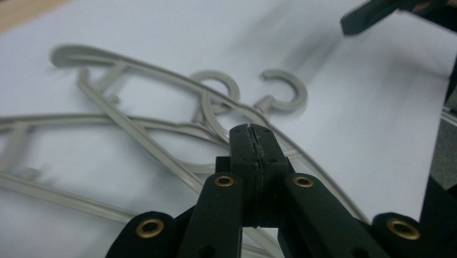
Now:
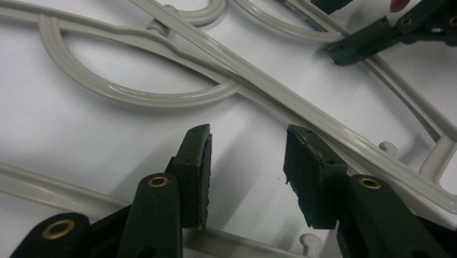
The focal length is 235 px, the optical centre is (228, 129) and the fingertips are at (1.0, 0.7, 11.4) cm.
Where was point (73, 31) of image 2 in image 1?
[151, 127]
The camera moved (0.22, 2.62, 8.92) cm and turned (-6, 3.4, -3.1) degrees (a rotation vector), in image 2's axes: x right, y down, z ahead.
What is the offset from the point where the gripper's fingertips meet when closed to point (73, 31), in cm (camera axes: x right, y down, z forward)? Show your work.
In image 1: (151, 127)
Lens distortion: small
Without the rotation = (151, 127) rotated by (6, -3.4, 3.1) degrees = (135, 97)
Disparity in y = 97 - 31 = 66 px
Pixels from centre = 97 - 129 = -32 px
Depth = (focal length · move down - pixels from centre · move ahead) / disparity = (235 · 2.62 - (-32) · 8.92) / 66 = (615.7 - (-285.44)) / 66 = 901.14 / 66 = 13.7 cm
Right of the camera = (x - centre x) · depth / focal length = (73 - 228) · 13.7 / 235 = -9.0 cm
Down from the camera = (y - centre y) · depth / focal length = (31 - 129) · 13.7 / 235 = -5.7 cm
From the fingertips = (right, down, depth) - fingertips = (-9.0, -5.7, 13.7) - (1.0, 0.7, 11.4) = (-10.0, -6.4, 2.3) cm
Would the fingertips close on that exact spot? no
